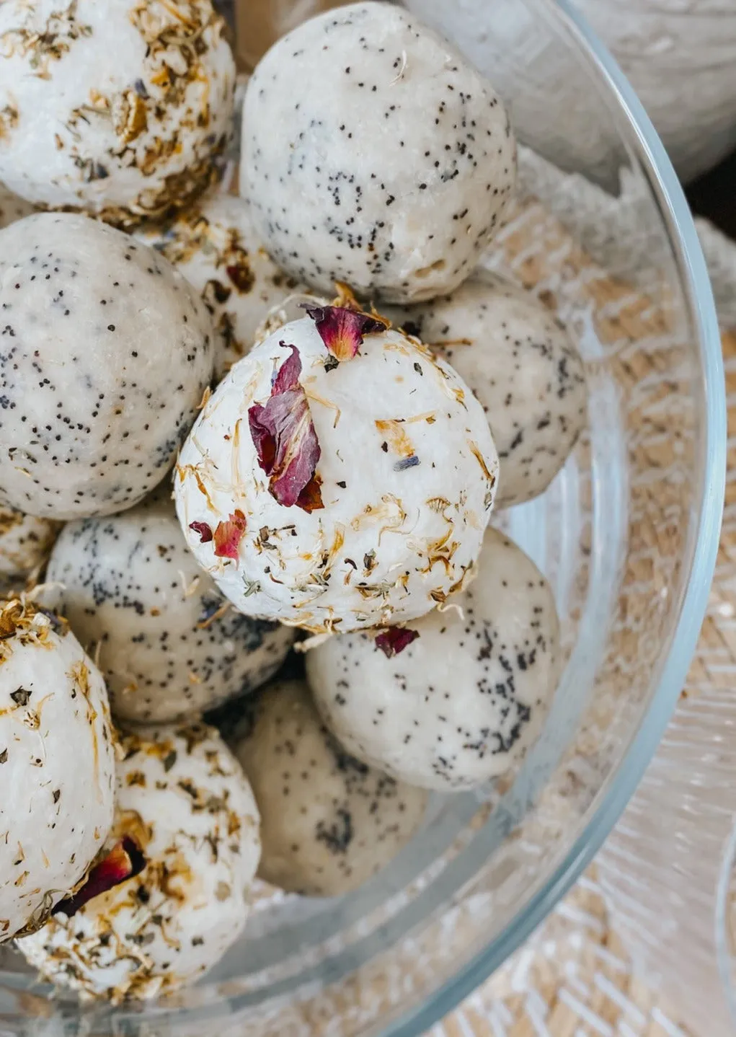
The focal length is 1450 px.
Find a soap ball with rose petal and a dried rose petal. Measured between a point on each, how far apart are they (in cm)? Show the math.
Soap ball with rose petal: at (339, 477), depth ≈ 22.5 cm
Dried rose petal: at (287, 440), depth ≈ 21.9 cm
Offset in the image plane ≈ 0.9 cm
Depth offset = 22.5 − 21.9 = 0.6 cm
Distance = √(offset in the image plane² + depth offset²) = √(0.9² + 0.6²) = 1.1 cm
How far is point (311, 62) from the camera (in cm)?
25.2
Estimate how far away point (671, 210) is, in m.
0.285
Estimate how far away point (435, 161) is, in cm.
24.8
